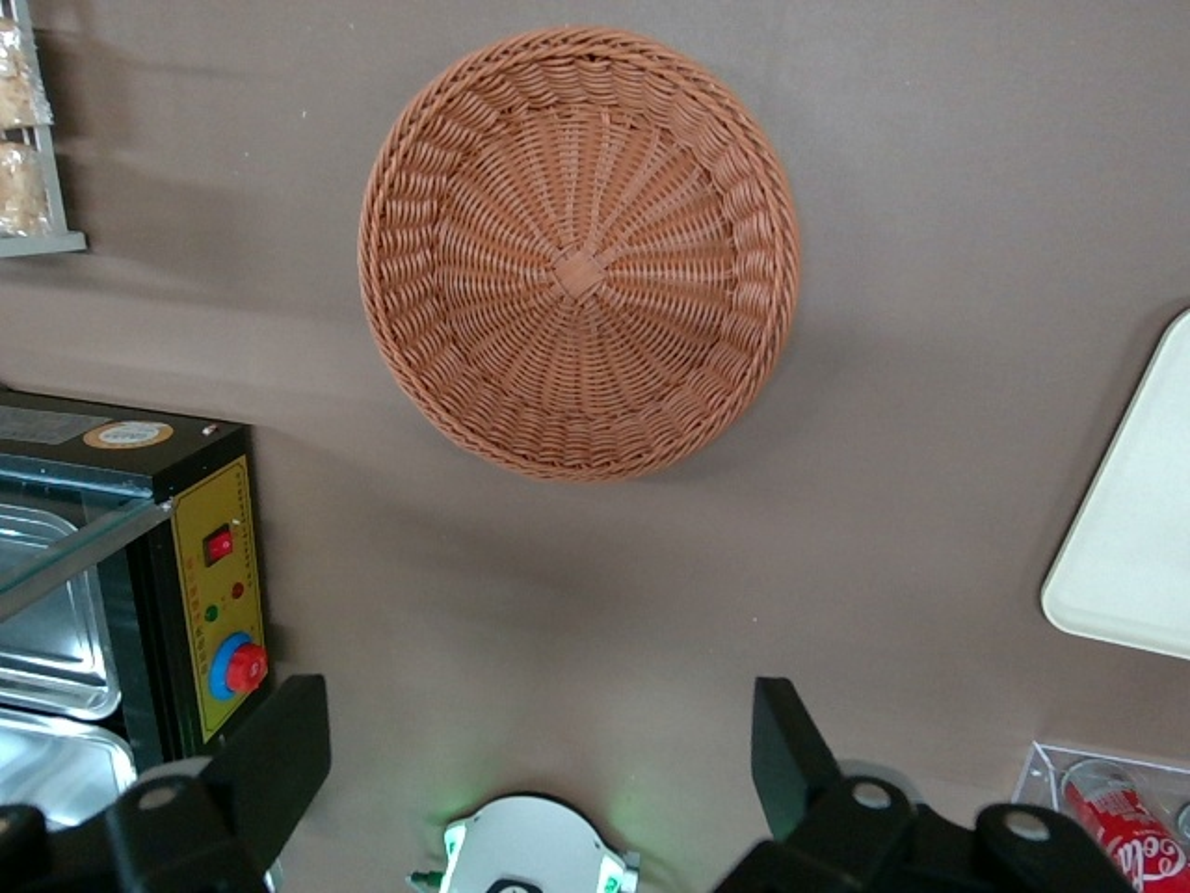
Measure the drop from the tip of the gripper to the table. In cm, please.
40 cm.

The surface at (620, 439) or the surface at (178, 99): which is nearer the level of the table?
The surface at (178, 99).

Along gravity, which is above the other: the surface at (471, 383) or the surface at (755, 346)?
The surface at (755, 346).

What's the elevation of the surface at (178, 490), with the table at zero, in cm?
10 cm.

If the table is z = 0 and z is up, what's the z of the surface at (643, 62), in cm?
5 cm.

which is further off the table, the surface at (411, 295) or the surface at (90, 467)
The surface at (90, 467).

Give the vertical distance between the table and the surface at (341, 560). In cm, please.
0 cm.

